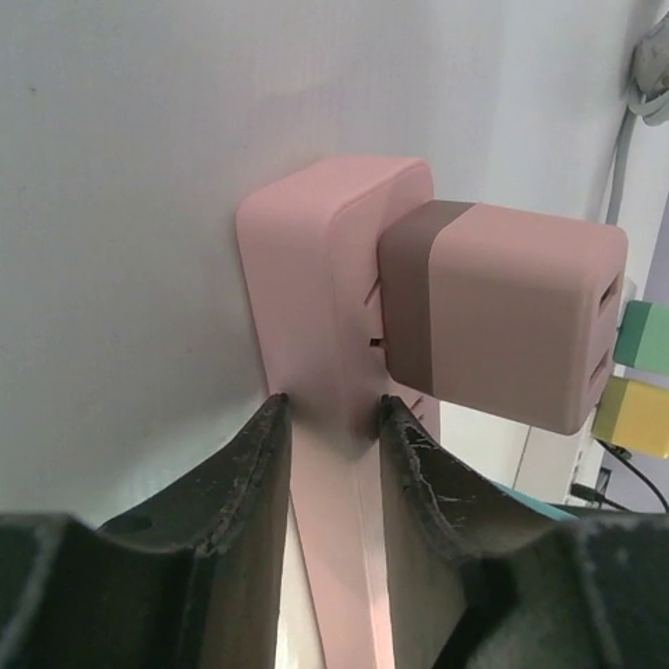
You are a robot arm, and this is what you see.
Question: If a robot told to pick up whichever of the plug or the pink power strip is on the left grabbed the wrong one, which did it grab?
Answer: the plug

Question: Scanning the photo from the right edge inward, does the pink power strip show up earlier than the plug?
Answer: no

